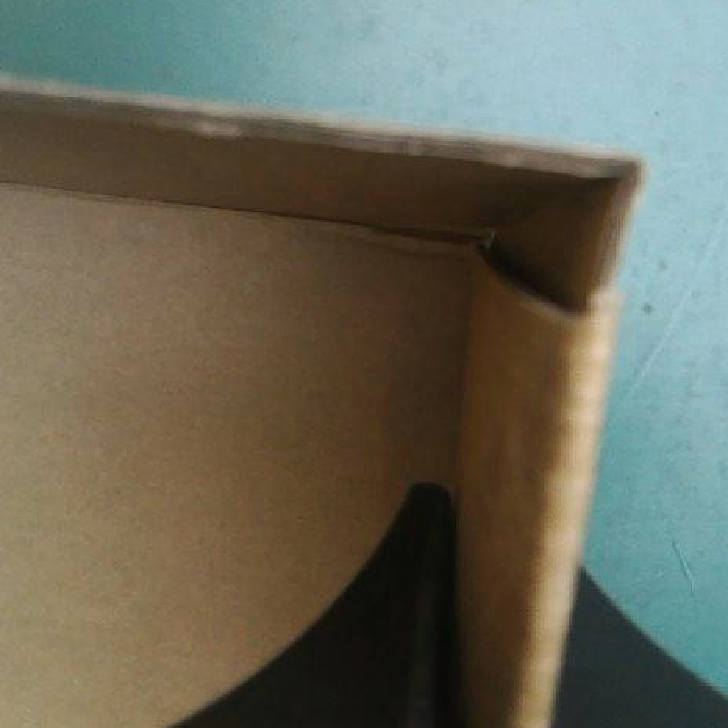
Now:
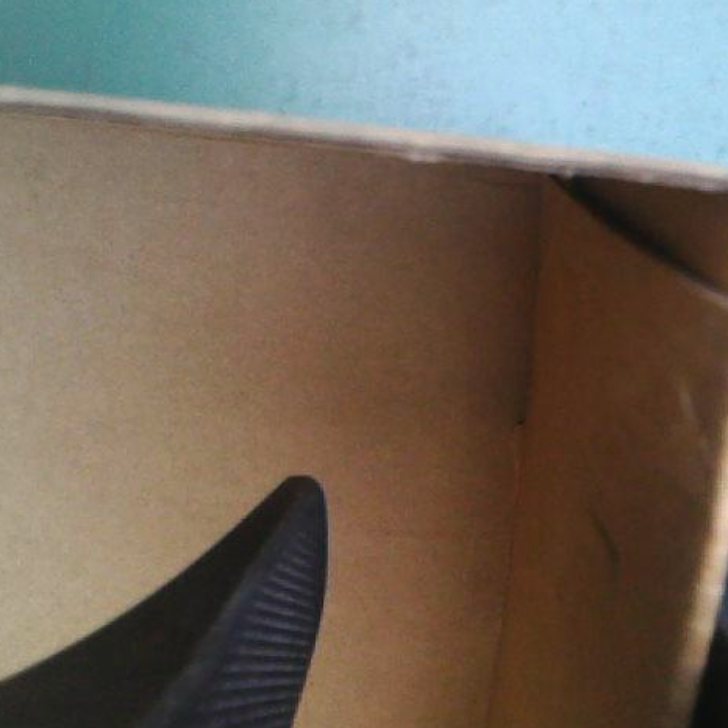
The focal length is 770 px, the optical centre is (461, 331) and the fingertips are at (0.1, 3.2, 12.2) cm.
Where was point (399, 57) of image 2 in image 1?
[425, 69]
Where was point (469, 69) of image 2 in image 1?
[514, 80]
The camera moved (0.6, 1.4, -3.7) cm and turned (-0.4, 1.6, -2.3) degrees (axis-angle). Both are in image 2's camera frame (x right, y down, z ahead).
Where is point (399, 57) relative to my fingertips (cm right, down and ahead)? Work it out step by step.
In image 1: (425, 69)
Lens distortion: small
With the camera's turn undone = (425, 69) rotated by (0.4, -1.6, 2.3) degrees = (414, 61)
Shift in x = 414 − 399 = 15 px
Pixels from centre = 414 − 461 = -47 px
Depth = (focal length × move right − pixels from centre × move ahead) / shift = (770 × 0.6 − (-47) × (-3.7)) / 15 = (462 − 173.9) / 15 = 288.1 / 15 = 19.2 cm
Right of the camera = (x − centre x) × depth / focal length = (399 − 461) × 19.2 / 770 = -1.5 cm
Down from the camera = (y − centre y) × depth / focal length = (57 − 331) × 19.2 / 770 = -6.8 cm
Offset = (right, down, depth) − fingertips = (-1.5, -6.8, 19.2) − (0.1, 3.2, 12.2) = (-1.6, -10.0, 7.0) cm
Between the fingers? no
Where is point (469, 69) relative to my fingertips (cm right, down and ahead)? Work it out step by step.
In image 1: (514, 80)
Lens distortion: small
With the camera's turn undone = (514, 80) rotated by (0.4, -1.6, 2.3) degrees = (503, 76)
Shift in x = 503 − 469 = 34 px
Pixels from centre = 503 − 461 = 42 px
Depth = (focal length × move right − pixels from centre × move ahead) / shift = (770 × 0.6 − 42 × (-3.7)) / 34 = (462 − (-155.4)) / 34 = 617.4 / 34 = 18.2 cm
Right of the camera = (x − centre x) × depth / focal length = (469 − 461) × 18.2 / 770 = 0.2 cm
Down from the camera = (y − centre y) × depth / focal length = (69 − 331) × 18.2 / 770 = -6.2 cm
Offset = (right, down, depth) − fingertips = (0.2, -6.2, 18.2) − (0.1, 3.2, 12.2) = (0.1, -9.4, 6.0) cm
Between the fingers? no
